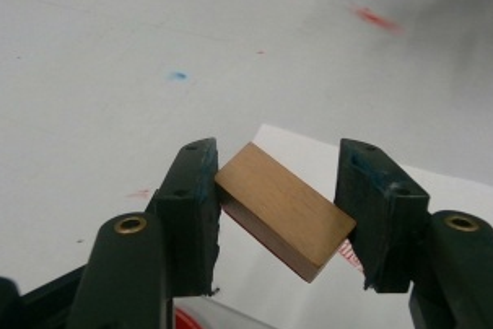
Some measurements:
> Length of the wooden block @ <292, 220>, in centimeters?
It measures roughly 3.5 cm.
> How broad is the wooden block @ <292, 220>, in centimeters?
1.9 cm or so.
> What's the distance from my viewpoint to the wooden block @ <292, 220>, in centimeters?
About 8.6 cm from the camera.
